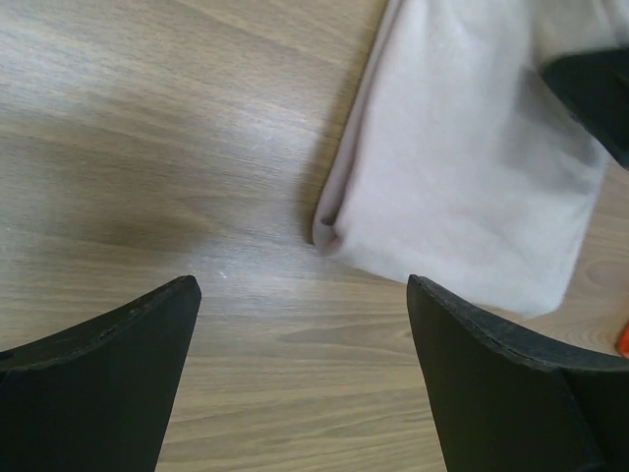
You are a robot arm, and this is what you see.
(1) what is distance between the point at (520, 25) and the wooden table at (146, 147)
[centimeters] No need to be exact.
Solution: roughly 23 centimeters
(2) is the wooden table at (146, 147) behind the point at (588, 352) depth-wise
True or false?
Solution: true
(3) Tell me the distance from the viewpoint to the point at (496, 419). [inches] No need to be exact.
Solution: The point at (496, 419) sits about 3 inches away.
